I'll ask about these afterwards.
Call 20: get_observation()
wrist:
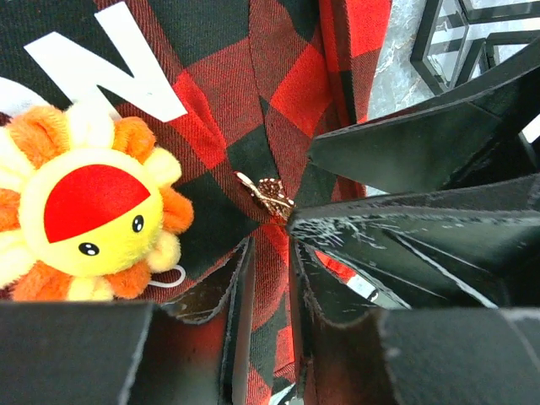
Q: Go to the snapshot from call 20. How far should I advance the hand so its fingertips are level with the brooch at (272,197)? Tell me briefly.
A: Something like 0.025 meters.
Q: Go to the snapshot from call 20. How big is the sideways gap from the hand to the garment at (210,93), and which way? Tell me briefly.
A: Just about 0.025 meters left.
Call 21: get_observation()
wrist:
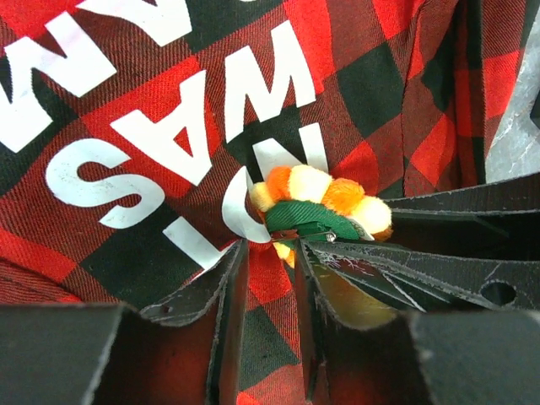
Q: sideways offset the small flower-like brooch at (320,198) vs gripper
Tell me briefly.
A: 0.019 meters right or so.
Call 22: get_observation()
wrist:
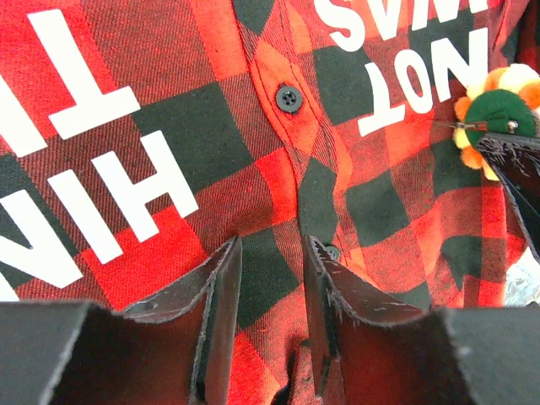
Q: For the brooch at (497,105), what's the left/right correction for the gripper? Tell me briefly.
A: It's 0.126 meters right.
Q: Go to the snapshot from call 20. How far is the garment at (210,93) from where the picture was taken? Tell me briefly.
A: I'd estimate 0.135 meters.
